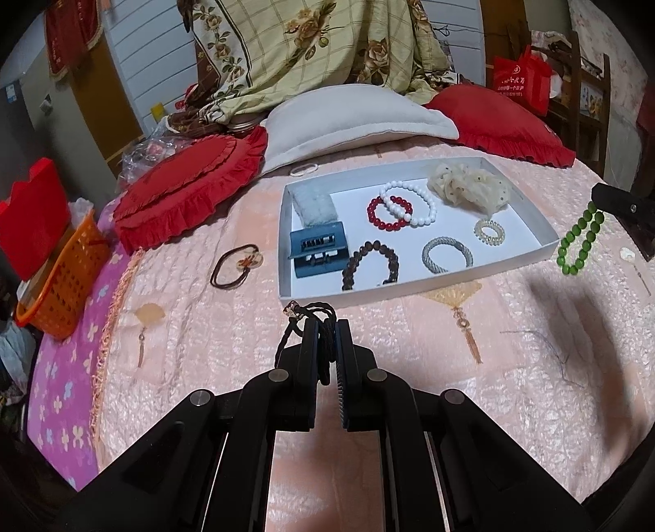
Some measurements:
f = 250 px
Operator: What depth does the camera see the shallow white tray at pixel (414, 287) at, in metres?
Robot: 0.228 m.
Operator: How far is it from the pink quilted bedspread at pixel (205, 327) over to the point at (480, 243), in metres?
Robot: 0.338 m.
Operator: The point at (530, 280) and the point at (500, 197): which one is nearer to the camera?
Robot: The point at (530, 280).
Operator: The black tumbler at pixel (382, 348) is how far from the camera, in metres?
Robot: Not visible.
